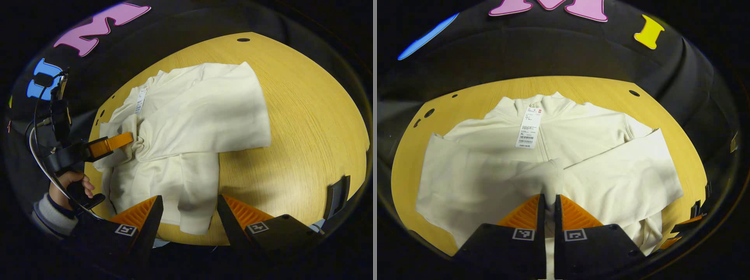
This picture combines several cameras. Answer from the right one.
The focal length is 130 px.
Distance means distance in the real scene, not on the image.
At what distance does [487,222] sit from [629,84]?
768 millimetres

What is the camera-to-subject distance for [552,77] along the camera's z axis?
44.2 cm

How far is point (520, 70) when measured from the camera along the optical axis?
37.4 centimetres

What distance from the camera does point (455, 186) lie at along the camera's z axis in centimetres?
13.7

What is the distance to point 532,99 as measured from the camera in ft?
1.00

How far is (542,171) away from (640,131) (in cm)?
27.5

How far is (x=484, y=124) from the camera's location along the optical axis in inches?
9.11

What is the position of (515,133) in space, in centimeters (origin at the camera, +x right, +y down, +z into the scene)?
(-9.4, -1.5, 23.2)

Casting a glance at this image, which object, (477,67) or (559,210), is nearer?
(559,210)

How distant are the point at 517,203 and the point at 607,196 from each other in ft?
0.43

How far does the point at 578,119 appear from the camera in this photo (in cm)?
26.2

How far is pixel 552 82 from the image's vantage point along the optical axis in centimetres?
41.1

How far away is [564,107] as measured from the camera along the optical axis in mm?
296

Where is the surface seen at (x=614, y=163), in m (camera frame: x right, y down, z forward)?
(0.093, 0.048, 0.210)

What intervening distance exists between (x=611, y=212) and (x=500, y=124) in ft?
0.91

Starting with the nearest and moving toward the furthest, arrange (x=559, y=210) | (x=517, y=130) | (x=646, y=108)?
1. (x=559, y=210)
2. (x=517, y=130)
3. (x=646, y=108)

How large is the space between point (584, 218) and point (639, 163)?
20.8 centimetres

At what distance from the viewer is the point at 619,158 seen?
223 mm

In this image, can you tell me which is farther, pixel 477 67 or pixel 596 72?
pixel 596 72

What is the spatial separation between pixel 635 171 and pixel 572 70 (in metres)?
0.45

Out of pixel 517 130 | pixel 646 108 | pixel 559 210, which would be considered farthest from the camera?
pixel 646 108

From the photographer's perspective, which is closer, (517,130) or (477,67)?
(517,130)

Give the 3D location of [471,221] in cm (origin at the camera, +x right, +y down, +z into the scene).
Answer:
(-13.4, 14.0, 10.6)
